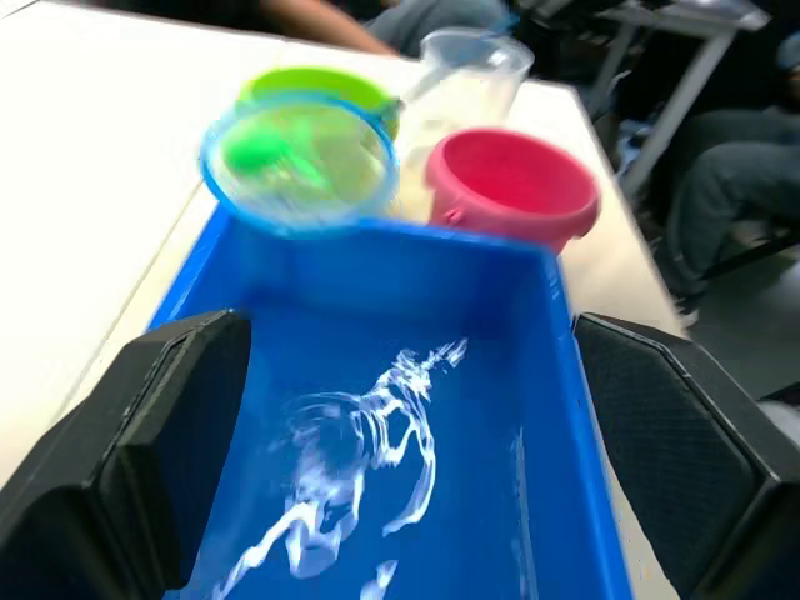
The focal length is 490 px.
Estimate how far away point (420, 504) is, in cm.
22.4
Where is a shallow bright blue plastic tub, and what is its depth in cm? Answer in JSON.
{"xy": [334, 305], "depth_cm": 28.9}
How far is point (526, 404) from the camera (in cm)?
25.1
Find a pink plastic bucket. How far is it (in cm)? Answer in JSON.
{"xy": [501, 181], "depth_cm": 35.4}
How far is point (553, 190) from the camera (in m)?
0.339
